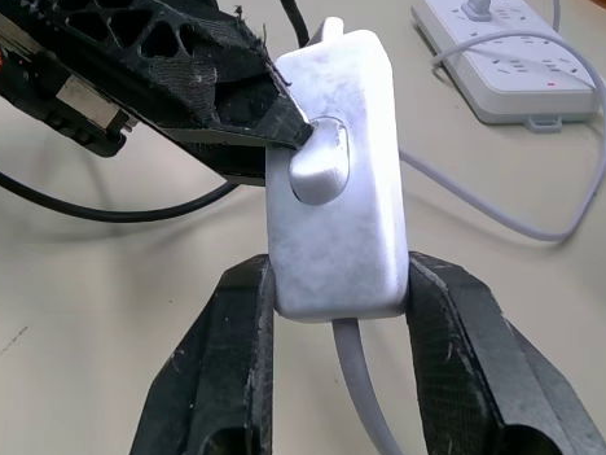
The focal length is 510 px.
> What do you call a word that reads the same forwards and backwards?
A palindrome
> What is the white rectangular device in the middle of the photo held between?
It is held between the two dark jaws at the bottom of the photo.
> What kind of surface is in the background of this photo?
The background is a plain, smooth, light beige surface.
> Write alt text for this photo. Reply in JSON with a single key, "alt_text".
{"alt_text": "Dark gripper jaws hold a white rectangular device with a cord while a black robotic tool touches the raised part on its front."}
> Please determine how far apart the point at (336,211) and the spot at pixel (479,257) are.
18.5 cm
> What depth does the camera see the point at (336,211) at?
9.2 cm
